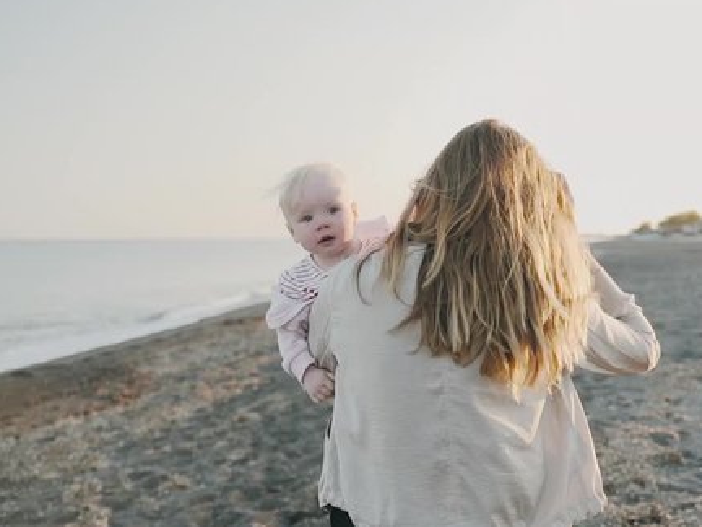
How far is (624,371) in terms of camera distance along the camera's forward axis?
1728 millimetres

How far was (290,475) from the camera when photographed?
19.5ft

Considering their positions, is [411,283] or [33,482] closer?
[411,283]

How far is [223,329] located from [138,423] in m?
9.58

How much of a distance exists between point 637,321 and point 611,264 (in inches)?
1200

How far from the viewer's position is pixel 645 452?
217 inches

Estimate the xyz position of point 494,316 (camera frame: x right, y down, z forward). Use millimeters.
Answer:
(299, 110, 1485)

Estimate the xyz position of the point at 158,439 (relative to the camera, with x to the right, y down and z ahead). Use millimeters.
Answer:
(-2019, 1855, 7667)

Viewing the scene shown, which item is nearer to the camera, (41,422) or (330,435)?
(330,435)

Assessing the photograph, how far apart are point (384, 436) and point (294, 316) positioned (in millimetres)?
588

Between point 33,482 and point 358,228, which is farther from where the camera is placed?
point 33,482

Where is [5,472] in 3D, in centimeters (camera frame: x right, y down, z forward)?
(-337, 204, 720)

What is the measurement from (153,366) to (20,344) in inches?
258

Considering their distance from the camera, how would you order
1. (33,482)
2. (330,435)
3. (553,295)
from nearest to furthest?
(553,295)
(330,435)
(33,482)

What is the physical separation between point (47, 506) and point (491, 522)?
17.9ft

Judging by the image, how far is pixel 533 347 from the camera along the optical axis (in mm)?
1493

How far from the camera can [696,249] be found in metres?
41.4

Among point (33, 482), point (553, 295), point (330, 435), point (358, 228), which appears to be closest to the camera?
point (553, 295)

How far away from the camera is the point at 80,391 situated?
37.9ft

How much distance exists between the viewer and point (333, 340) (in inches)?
63.6

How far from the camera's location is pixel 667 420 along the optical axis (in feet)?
20.6

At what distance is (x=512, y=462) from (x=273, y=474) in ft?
15.6

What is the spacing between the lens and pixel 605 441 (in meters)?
5.85
